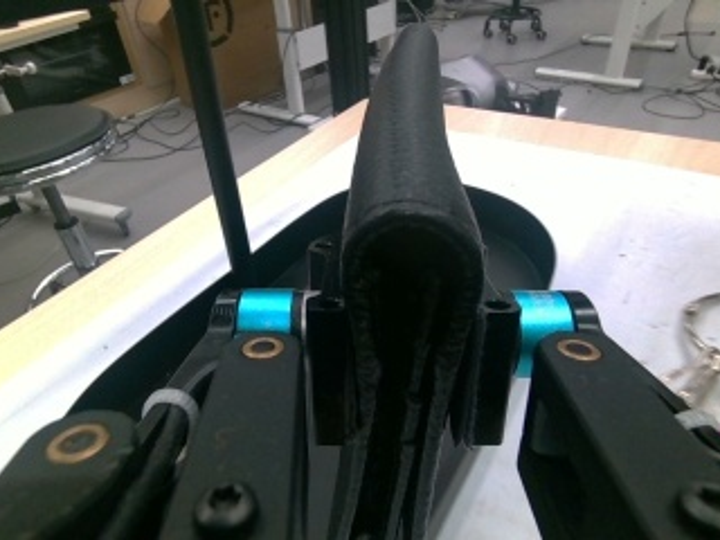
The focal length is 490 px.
Input: Camera-to-wallet at [412, 212] range?
A. 9.1 centimetres
B. 4.6 centimetres
C. 3.3 centimetres
D. 6.5 centimetres
Output: D
Input: Range to the tray at [520, 230]?
A. 30.4 centimetres
B. 109.2 centimetres
C. 57.6 centimetres
Output: A
Input: What's the 3D distance the tray at [520, 230] to the wallet at [412, 212]?
A. 12.7 centimetres
B. 25.6 centimetres
Output: B
Input: Order the point at [451, 286] and the point at [277, 277] by distance to the camera: which is closest?
A. the point at [451, 286]
B. the point at [277, 277]
Output: A
Input: Less than 500 centimetres between the lens and the point at [120, 43]?
A. Yes
B. No
Output: A
Input: Out of the point at [583, 66] and the point at [75, 232], which one is the farther away?
A. the point at [583, 66]
B. the point at [75, 232]
Output: A
